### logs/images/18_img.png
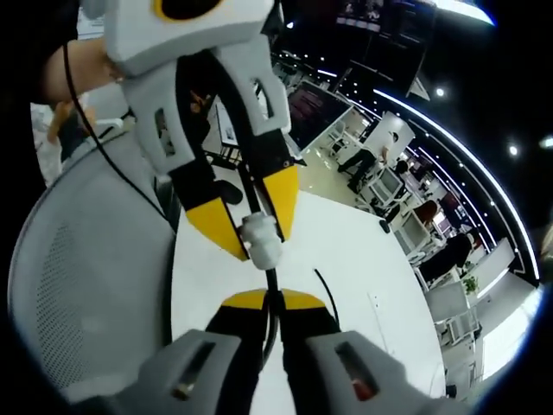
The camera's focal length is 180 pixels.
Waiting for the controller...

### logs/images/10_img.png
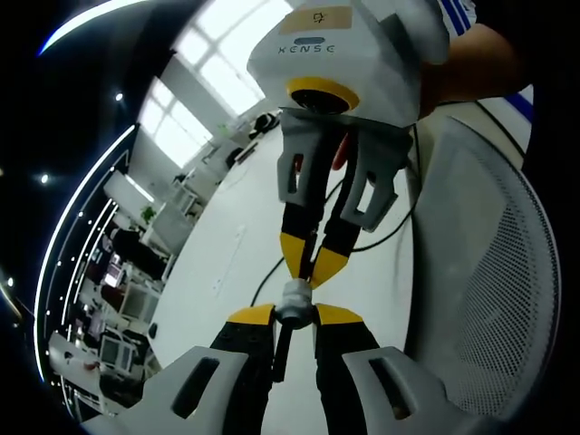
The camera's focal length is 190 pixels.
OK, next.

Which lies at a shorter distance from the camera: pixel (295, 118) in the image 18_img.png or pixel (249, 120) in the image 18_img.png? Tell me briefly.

pixel (249, 120) in the image 18_img.png

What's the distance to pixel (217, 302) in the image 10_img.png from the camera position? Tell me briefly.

Somewhere near 553mm.

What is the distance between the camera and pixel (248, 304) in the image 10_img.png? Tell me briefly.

It's 476mm away.

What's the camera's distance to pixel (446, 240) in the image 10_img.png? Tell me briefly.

It's 239mm away.

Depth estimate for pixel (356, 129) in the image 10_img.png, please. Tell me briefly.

About 96mm from the camera.

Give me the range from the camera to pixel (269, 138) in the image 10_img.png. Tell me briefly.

Its depth is about 1292mm.

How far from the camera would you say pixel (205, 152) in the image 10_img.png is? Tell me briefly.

2942mm, roughly.

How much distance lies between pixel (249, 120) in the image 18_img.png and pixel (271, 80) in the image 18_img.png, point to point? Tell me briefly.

Looks like 26mm.

